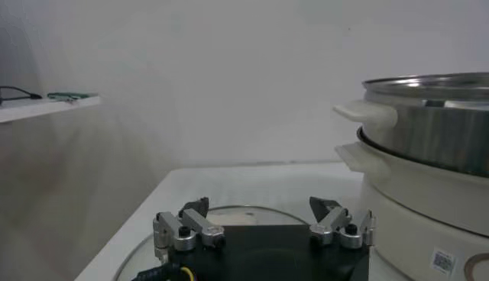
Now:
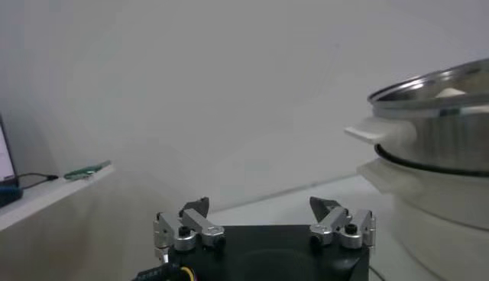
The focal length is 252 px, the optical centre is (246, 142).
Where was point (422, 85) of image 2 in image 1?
[417, 84]
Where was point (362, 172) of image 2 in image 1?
[338, 151]
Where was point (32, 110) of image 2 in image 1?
[23, 21]
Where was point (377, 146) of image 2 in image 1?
[360, 130]
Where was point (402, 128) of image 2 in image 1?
[385, 113]
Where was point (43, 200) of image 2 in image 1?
[22, 111]
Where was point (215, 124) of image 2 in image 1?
[211, 81]
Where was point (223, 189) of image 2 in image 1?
[205, 147]
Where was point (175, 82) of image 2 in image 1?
[179, 28]
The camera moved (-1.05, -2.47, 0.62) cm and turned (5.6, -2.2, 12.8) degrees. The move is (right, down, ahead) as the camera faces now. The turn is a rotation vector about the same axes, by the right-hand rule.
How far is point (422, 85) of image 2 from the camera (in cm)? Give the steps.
Match in image 1: (417, 84)
Lens distortion: small
Corrected for the turn = (417, 84) rotated by (-5.6, 2.2, -12.8) degrees = (412, 71)
Parallax in y = 71 - 85 = -14 px
Pixels from centre = 71 - 142 = -71 px
Depth = (focal length * move down - pixels from centre * move ahead) / parallax = (252 * (-2.47) - (-71) * 0.62) / (-14) = (-622.44 - (-44.02)) / (-14) = -578.42 / (-14) = 41.3 cm
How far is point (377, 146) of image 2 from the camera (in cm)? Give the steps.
Match in image 1: (360, 130)
Lens distortion: small
Corrected for the turn = (360, 130) rotated by (-5.6, 2.2, -12.8) degrees = (368, 128)
Parallax in y = 128 - 146 = -18 px
Pixels from centre = 128 - 142 = -14 px
Depth = (focal length * move down - pixels from centre * move ahead) / parallax = (252 * (-2.47) - (-14) * 0.62) / (-18) = (-622.44 - (-8.68)) / (-18) = -613.76 / (-18) = 34.1 cm
